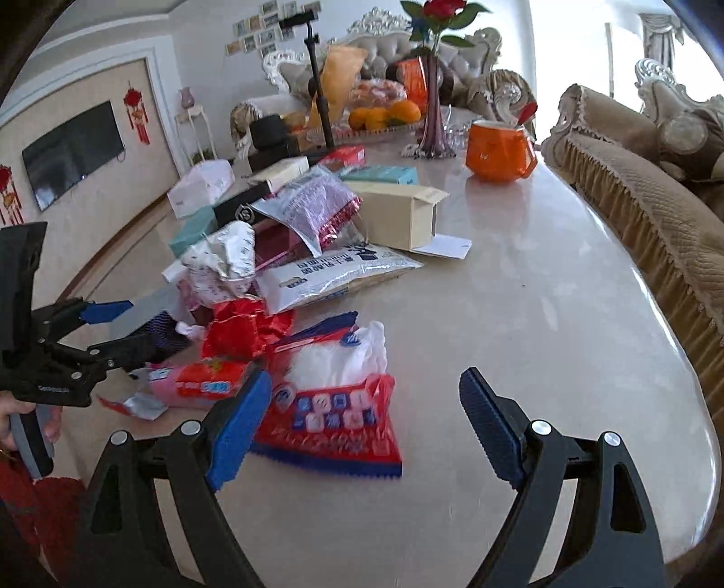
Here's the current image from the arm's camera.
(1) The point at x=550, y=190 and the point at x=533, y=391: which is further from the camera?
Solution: The point at x=550, y=190.
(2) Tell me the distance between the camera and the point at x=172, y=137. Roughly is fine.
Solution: 94 inches.
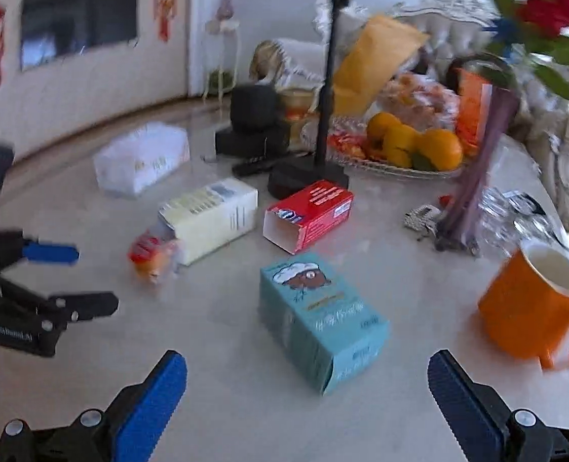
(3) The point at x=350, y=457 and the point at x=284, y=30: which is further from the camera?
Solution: The point at x=284, y=30.
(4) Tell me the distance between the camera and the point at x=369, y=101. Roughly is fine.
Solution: 24 inches.
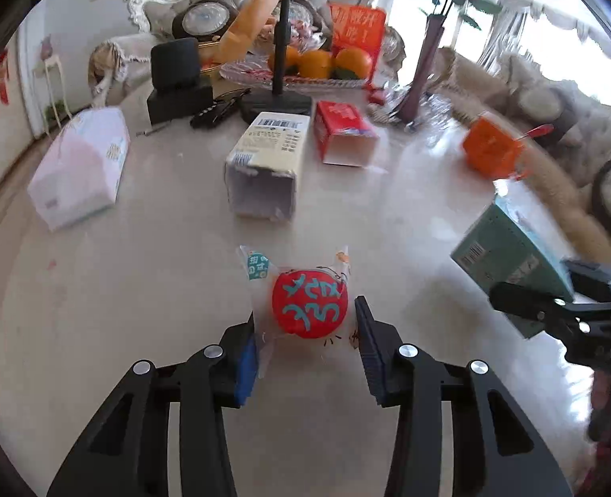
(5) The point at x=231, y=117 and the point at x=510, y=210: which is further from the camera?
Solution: The point at x=231, y=117.
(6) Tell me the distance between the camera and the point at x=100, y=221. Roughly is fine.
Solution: 6 inches.
